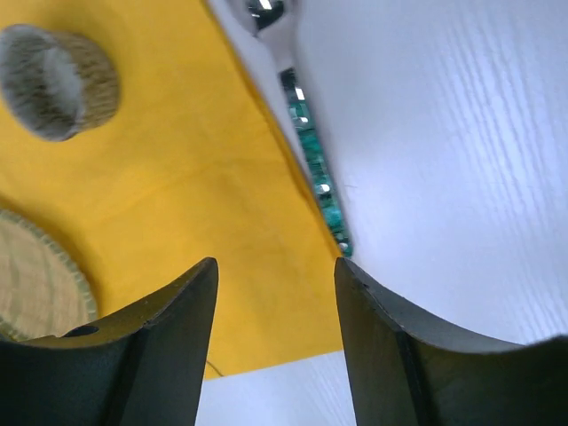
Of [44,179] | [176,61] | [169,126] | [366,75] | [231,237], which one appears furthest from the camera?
[44,179]

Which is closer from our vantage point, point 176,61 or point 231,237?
point 176,61

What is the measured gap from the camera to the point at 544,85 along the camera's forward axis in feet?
0.592

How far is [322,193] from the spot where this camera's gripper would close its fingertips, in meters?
0.098

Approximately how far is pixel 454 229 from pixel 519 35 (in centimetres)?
11.3

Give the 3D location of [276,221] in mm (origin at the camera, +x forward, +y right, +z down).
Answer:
(256, -5, 4)

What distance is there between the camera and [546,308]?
23.1 cm

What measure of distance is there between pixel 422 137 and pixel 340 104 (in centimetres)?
5.3

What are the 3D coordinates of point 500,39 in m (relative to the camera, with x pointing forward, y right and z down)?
(0.177, 0.112, -0.091)

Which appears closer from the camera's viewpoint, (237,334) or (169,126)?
(169,126)

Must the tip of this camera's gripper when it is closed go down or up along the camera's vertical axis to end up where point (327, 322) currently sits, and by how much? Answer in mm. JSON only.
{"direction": "down", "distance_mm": 67}

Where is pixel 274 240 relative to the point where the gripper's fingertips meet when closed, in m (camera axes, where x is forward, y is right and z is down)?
(0.115, -0.003, -0.001)

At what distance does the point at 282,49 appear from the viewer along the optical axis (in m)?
0.207

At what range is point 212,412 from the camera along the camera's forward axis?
0.388 m

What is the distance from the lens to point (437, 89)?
0.195 m

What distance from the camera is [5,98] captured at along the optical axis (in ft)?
0.767

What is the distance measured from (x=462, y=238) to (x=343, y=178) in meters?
0.087

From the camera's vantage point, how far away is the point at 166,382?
83mm

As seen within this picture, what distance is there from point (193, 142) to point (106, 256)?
15.5cm

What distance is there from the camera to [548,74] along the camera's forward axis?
0.178 metres

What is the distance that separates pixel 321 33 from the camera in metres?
0.199

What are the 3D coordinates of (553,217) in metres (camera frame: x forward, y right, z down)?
(0.206, 0.161, 0.001)

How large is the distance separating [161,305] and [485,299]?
23.0cm

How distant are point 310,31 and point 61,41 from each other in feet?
0.499

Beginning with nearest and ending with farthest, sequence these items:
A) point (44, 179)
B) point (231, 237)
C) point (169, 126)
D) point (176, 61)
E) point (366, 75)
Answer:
point (366, 75), point (176, 61), point (169, 126), point (231, 237), point (44, 179)

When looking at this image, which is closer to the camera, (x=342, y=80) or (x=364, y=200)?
(x=342, y=80)

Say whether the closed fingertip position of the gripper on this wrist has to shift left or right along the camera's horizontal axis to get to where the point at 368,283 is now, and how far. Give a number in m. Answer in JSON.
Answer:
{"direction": "right", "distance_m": 0.031}
